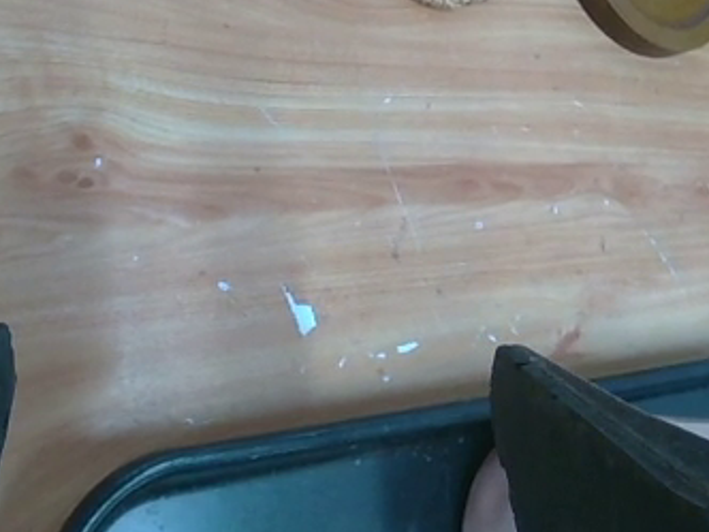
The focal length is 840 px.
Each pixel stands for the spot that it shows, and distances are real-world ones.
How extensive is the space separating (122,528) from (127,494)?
2.5 centimetres

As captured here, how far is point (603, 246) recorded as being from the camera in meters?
0.340

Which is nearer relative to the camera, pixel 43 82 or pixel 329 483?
pixel 43 82

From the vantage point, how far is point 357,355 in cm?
27.0

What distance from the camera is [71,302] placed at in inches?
8.59

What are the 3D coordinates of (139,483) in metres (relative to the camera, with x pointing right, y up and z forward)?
(-0.053, -0.054, 0.202)

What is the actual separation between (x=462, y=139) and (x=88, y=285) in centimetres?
14.6

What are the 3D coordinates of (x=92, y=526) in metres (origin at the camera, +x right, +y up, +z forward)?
(-0.063, -0.063, 0.195)

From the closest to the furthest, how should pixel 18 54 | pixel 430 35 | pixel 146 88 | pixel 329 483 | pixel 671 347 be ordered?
1. pixel 18 54
2. pixel 146 88
3. pixel 329 483
4. pixel 430 35
5. pixel 671 347

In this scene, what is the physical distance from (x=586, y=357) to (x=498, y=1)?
139 millimetres

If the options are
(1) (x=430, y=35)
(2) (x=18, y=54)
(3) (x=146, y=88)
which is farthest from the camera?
(1) (x=430, y=35)

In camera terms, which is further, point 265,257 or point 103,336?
point 265,257

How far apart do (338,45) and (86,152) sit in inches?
3.74

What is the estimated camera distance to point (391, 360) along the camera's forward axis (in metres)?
0.278

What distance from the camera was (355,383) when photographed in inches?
10.58

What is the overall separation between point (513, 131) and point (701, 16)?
0.120m

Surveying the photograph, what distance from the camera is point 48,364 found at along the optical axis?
21.3 cm

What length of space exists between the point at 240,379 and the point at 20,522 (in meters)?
0.073

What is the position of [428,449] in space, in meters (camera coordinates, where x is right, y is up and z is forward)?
(0.024, -0.060, 0.281)

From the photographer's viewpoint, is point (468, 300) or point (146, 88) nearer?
point (146, 88)

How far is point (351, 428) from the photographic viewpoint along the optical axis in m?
0.237

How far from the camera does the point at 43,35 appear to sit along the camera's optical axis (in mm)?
218

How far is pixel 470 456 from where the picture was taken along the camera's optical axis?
11.50 inches
